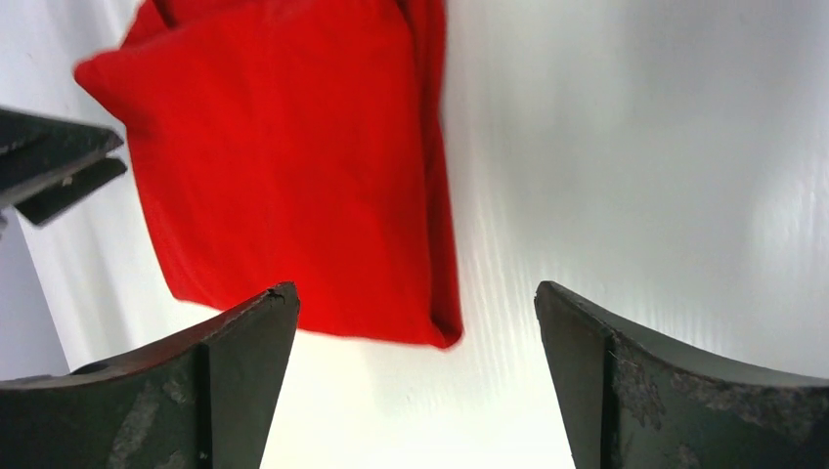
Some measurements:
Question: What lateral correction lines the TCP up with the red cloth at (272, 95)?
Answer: Left 8.2 centimetres

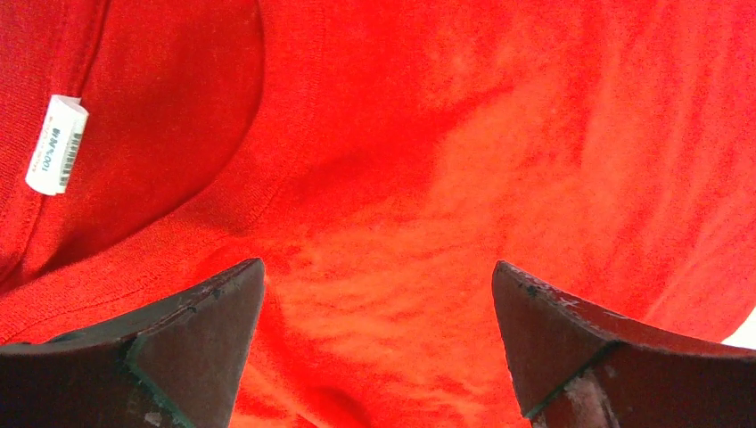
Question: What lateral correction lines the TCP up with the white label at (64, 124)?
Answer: Left 9.0 centimetres

